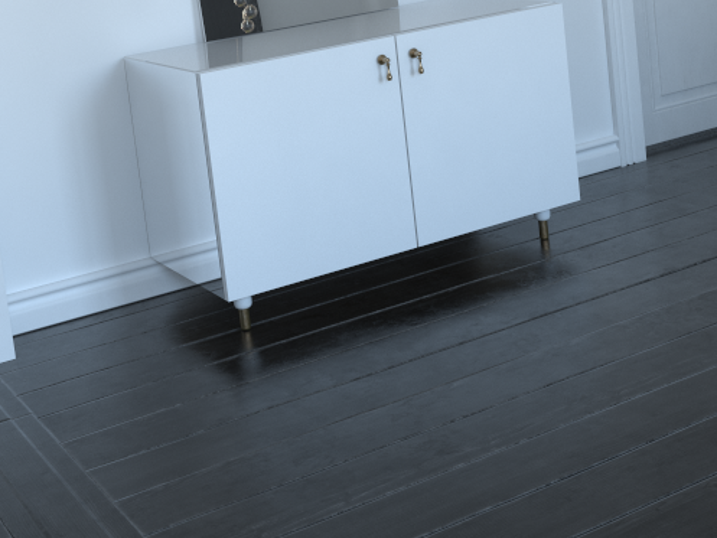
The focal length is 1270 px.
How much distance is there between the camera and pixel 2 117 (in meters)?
3.53

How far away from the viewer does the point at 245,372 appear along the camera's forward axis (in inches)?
129

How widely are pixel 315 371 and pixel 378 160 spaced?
2.15 feet

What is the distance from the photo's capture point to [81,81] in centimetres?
363

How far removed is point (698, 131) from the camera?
5128 mm

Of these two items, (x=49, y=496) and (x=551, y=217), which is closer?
(x=49, y=496)

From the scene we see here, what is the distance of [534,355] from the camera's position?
3.19 meters

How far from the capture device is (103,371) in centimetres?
336

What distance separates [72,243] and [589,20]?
2039 mm

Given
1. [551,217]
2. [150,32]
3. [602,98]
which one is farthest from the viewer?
[602,98]

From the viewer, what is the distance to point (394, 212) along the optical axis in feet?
11.9

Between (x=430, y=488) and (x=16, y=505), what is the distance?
85 centimetres

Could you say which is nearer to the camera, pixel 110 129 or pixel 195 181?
pixel 195 181

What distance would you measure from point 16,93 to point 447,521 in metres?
1.80

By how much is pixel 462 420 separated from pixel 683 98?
2509 millimetres

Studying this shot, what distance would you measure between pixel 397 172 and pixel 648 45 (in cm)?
167

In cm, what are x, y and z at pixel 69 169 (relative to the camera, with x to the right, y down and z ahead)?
(-84, -28, 368)

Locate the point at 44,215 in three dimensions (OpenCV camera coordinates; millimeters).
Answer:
(-907, -149, 3667)

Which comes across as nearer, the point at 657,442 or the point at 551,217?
the point at 657,442

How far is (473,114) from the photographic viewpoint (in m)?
3.69

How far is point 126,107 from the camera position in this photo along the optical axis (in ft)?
12.2

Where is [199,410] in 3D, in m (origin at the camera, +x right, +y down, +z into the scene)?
(-0.37, 0.32, 3.08)

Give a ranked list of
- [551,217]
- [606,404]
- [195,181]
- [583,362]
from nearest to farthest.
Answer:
[606,404], [583,362], [195,181], [551,217]
